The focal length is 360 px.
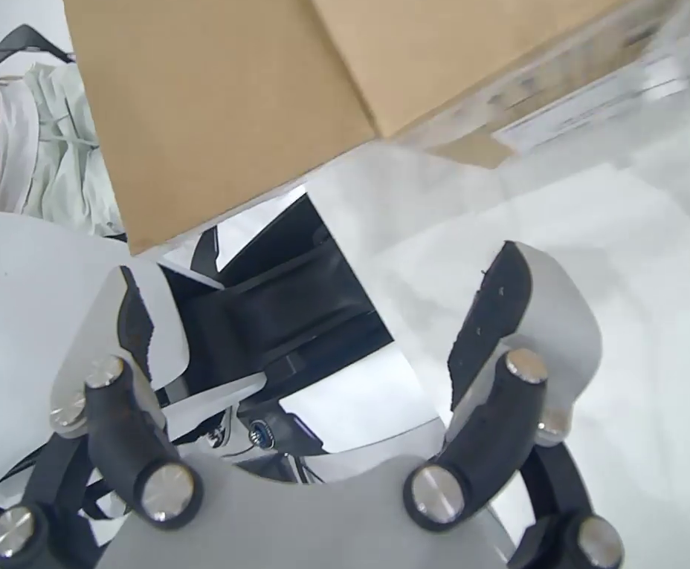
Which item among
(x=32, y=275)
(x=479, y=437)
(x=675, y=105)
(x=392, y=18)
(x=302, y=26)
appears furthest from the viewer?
(x=32, y=275)

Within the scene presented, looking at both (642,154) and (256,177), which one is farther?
(642,154)

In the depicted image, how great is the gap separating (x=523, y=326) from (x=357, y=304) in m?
0.61

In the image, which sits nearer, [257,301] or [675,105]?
[675,105]

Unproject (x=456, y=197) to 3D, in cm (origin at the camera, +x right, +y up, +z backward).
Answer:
(8.1, 6.4, -27.0)

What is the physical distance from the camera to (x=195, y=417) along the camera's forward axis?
385 mm

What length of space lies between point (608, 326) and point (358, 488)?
237mm

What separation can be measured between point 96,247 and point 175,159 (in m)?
0.22

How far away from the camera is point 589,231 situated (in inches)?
9.03

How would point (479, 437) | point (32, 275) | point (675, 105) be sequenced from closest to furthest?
point (479, 437), point (675, 105), point (32, 275)

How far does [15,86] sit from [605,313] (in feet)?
3.31

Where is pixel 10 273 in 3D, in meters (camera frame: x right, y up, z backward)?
(-0.236, 0.006, -0.224)

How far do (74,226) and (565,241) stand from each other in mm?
867

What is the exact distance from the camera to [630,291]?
223mm

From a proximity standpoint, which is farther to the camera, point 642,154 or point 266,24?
point 642,154

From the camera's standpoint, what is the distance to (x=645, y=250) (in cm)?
21.6

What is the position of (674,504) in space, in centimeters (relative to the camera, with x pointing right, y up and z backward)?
(20.4, -13.7, -22.8)

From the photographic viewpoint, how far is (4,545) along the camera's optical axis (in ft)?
0.19

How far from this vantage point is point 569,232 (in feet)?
0.77

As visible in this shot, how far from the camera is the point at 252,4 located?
128 millimetres

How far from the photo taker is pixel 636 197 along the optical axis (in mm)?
213

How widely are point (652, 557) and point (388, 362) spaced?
396 mm

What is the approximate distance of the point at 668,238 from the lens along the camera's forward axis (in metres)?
0.21
